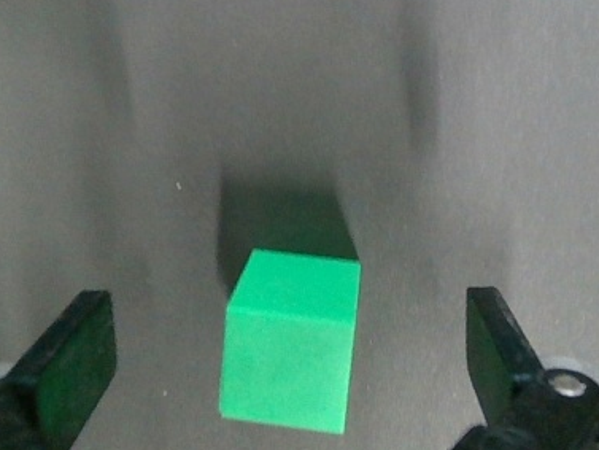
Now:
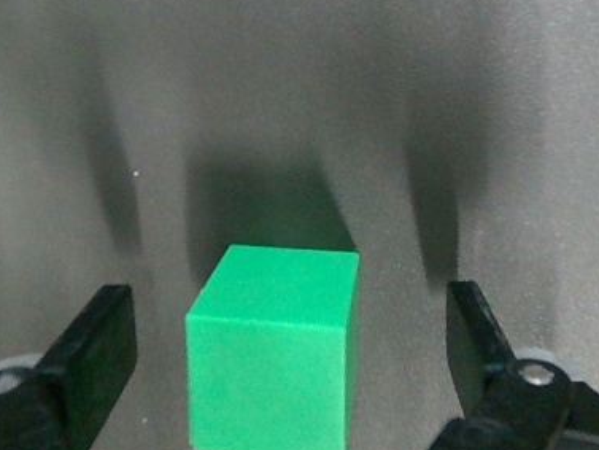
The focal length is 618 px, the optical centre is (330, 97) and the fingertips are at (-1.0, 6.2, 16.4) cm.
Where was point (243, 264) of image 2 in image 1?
[267, 266]
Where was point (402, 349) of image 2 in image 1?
[392, 343]
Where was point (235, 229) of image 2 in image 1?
[256, 237]
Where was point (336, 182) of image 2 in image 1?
[343, 198]
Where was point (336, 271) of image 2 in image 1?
[346, 276]
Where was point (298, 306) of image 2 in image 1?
[316, 304]
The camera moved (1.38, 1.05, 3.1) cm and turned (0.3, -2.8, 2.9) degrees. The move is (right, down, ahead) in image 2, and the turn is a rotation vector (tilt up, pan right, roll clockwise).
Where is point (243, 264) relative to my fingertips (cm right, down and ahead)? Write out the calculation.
Match in image 1: (267, 266)
Lens distortion: small
Without the rotation = (267, 266) rotated by (-0.3, 2.8, -2.9) degrees = (306, 271)
Disparity in x = 306 - 243 = 63 px
Pixels from centre = 306 - 330 = -24 px
Depth = (focal length * move right - pixels from centre * move ahead) / disparity = (618 * 1.38 - (-24) * 3.1) / 63 = (852.84 - (-74.4)) / 63 = 927.24 / 63 = 14.7 cm
Right of the camera = (x - centre x) * depth / focal length = (243 - 330) * 14.7 / 618 = -2.1 cm
Down from the camera = (y - centre y) * depth / focal length = (264 - 97) * 14.7 / 618 = 4.0 cm
From the fingertips = (right, down, depth) - fingertips = (-2.1, 4.0, 14.7) - (-1.0, 6.2, 16.4) = (-1.1, -2.2, -1.7) cm
Between the fingers? no
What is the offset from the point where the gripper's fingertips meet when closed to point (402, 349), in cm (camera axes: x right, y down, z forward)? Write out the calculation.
Match in image 1: (392, 343)
Lens distortion: small
Without the rotation = (392, 343) rotated by (-0.3, 2.8, -2.9) degrees = (435, 344)
Disparity in x = 435 - 402 = 33 px
Pixels from centre = 435 - 330 = 105 px
Depth = (focal length * move right - pixels from centre * move ahead) / disparity = (618 * 1.38 - 105 * 3.1) / 33 = (852.84 - 325.5) / 33 = 527.34 / 33 = 16.0 cm
Right of the camera = (x - centre x) * depth / focal length = (402 - 330) * 16.0 / 618 = 1.9 cm
Down from the camera = (y - centre y) * depth / focal length = (349 - 97) * 16.0 / 618 = 6.5 cm
From the fingertips = (right, down, depth) - fingertips = (1.9, 6.5, 16.0) - (-1.0, 6.2, 16.4) = (2.9, 0.3, -0.4) cm
Between the fingers? maybe
